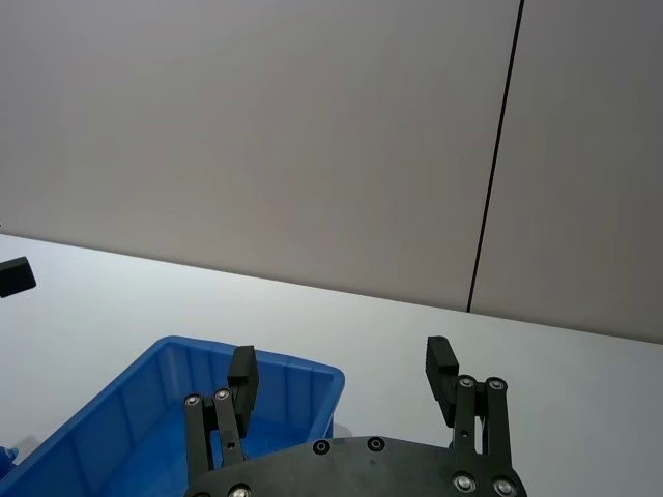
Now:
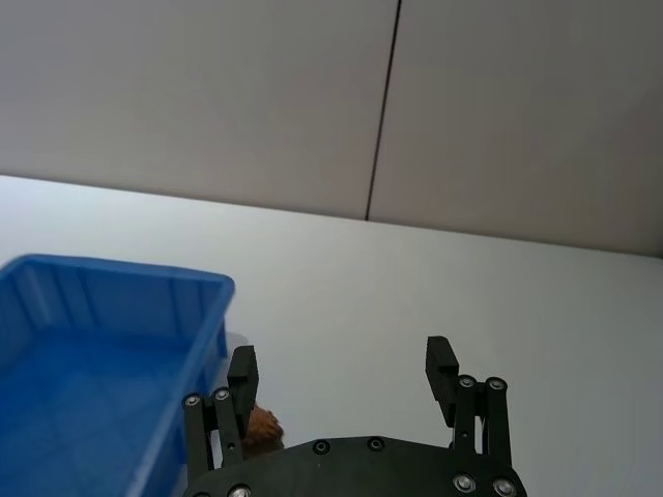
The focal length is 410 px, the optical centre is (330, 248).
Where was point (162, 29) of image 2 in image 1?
[286, 142]
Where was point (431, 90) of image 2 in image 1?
[536, 188]
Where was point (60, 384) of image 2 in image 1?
[184, 460]
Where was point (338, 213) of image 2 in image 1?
[439, 304]
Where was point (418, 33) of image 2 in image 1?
[520, 137]
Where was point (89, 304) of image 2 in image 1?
[213, 385]
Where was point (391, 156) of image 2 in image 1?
[494, 250]
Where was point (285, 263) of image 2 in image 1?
[387, 354]
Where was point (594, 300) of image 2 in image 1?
out of view
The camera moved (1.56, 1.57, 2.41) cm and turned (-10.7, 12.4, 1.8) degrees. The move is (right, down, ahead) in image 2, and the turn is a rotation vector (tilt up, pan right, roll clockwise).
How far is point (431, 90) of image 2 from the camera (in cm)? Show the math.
In image 1: (536, 188)
Lens distortion: small
Corrected for the turn = (536, 188) rotated by (10.7, -12.4, -1.8) degrees = (438, 110)
Shift in y = 110 - 90 = 20 px
Pixels from centre = 110 - 248 = -138 px
Depth = (focal length * move down - pixels from centre * move ahead) / shift = (410 * 1.57 - (-138) * 2.41) / 20 = (643.7 - (-332.58)) / 20 = 976.28 / 20 = 48.8 cm
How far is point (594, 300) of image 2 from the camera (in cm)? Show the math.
In image 1: out of view, so can't triangulate
Estimated depth ~ 46.8 cm
